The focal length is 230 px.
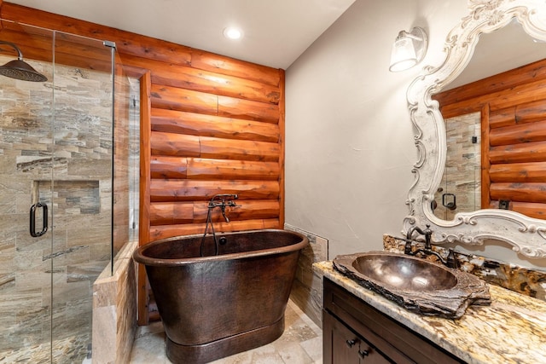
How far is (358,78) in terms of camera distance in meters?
1.89

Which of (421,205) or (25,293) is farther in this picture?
(25,293)

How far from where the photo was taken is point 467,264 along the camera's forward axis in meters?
1.18

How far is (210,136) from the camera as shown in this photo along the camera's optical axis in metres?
2.65

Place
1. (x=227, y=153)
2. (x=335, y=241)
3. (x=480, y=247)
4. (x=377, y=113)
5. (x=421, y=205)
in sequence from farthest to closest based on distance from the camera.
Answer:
1. (x=227, y=153)
2. (x=335, y=241)
3. (x=377, y=113)
4. (x=421, y=205)
5. (x=480, y=247)

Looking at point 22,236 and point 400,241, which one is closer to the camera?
point 400,241

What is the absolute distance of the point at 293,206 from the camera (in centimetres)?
282

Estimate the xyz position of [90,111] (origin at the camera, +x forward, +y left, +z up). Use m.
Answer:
(2.14, 1.68, 0.65)

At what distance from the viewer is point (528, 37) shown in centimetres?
101

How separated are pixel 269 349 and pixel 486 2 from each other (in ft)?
8.68

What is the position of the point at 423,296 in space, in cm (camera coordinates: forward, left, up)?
(88, -57, -43)

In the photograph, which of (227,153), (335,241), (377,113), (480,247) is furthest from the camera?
(227,153)

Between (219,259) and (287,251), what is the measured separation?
1.89 ft

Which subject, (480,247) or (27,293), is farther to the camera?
(27,293)

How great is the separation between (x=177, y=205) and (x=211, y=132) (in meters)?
0.89

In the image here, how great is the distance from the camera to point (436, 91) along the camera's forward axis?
4.38 feet

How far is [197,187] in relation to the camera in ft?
8.46

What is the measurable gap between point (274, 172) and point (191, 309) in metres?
1.75

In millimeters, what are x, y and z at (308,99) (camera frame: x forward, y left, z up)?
(2557, -388, 907)

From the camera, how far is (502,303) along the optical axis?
0.92 metres

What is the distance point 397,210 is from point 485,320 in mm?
829

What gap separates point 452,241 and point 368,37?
61.5 inches

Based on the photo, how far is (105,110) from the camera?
6.70ft
